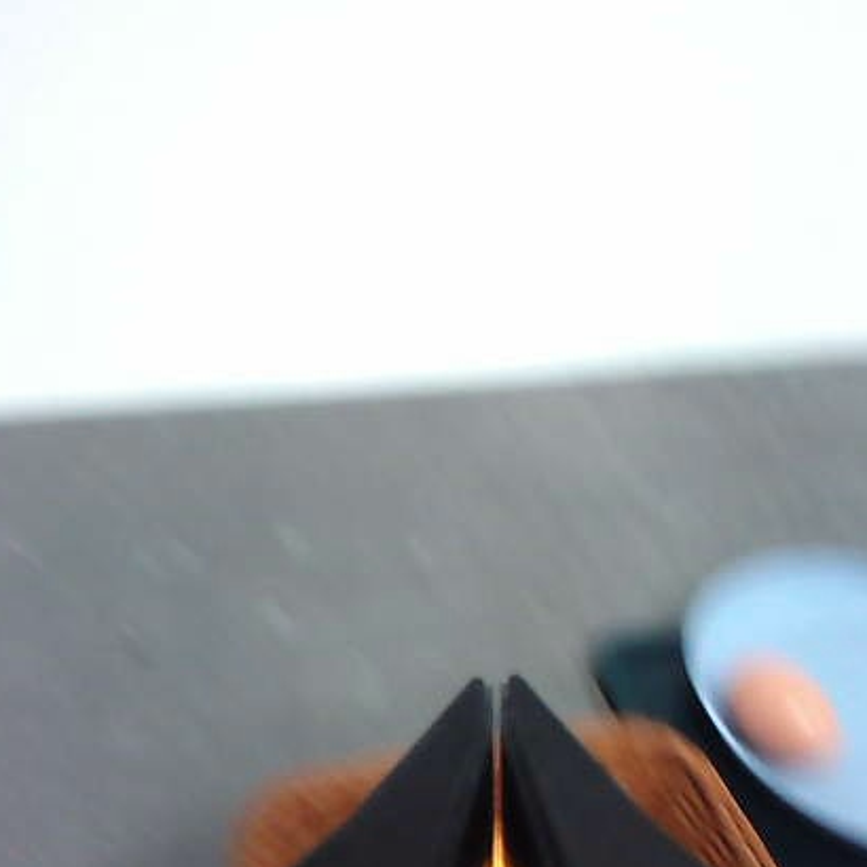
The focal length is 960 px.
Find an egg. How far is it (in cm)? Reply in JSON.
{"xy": [785, 715], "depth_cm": 47.3}
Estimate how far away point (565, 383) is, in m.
0.85
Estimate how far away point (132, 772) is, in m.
0.46
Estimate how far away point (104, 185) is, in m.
0.67
